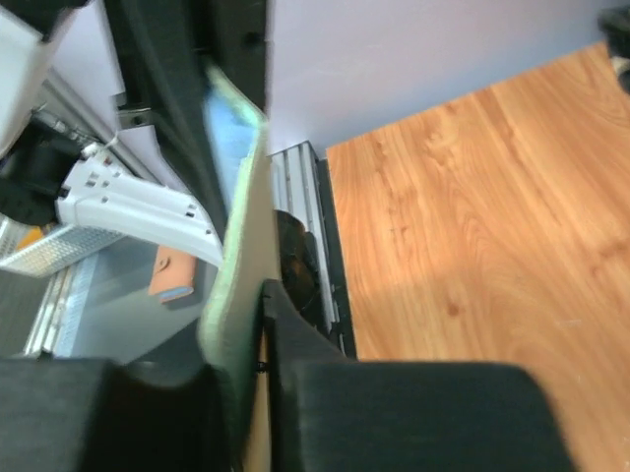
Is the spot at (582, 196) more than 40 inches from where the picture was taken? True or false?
False.
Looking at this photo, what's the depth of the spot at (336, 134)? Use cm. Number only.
75.2
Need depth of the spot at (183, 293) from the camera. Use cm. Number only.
64.5
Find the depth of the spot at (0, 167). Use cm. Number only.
36.8
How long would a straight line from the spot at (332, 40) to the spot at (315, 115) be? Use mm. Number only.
130
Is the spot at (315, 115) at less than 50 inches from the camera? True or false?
True.
